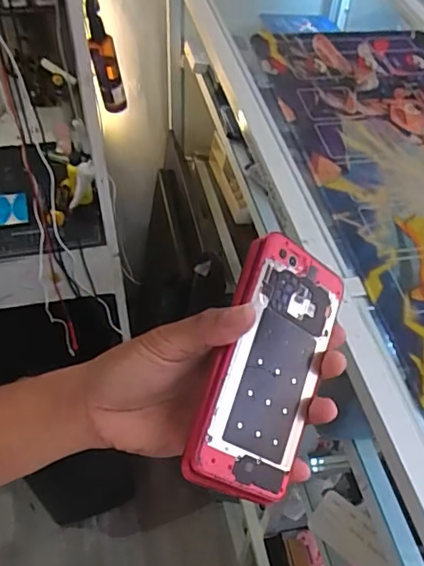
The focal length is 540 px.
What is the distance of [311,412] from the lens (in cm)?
33.3

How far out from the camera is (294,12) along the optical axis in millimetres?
1175

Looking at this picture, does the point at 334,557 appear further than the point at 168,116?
No

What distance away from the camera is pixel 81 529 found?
1.360 metres

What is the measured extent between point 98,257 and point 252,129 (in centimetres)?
38.0

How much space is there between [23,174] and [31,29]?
28.7cm

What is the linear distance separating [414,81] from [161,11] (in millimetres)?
570

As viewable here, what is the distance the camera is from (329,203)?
0.640m

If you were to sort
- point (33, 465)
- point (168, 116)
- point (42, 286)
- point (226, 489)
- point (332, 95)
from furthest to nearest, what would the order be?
point (168, 116) → point (42, 286) → point (332, 95) → point (33, 465) → point (226, 489)

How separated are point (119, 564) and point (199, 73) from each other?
1.182 meters

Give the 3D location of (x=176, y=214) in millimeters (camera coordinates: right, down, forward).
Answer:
(-89, -164, 1437)

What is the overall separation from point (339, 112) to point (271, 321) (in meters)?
0.518

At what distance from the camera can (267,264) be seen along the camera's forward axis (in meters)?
0.330

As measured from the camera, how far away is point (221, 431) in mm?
295

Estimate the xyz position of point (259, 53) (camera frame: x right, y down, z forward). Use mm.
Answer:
(71, -330, 858)

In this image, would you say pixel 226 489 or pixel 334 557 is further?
pixel 334 557

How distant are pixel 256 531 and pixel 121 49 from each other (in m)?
1.053

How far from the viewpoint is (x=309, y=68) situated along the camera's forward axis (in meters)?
0.833

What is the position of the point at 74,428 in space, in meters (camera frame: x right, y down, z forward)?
(-0.090, 0.097, 0.347)

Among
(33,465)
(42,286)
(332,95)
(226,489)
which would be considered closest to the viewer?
(226,489)

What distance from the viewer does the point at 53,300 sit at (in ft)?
3.353

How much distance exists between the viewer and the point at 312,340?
345 mm

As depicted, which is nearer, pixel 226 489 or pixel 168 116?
pixel 226 489
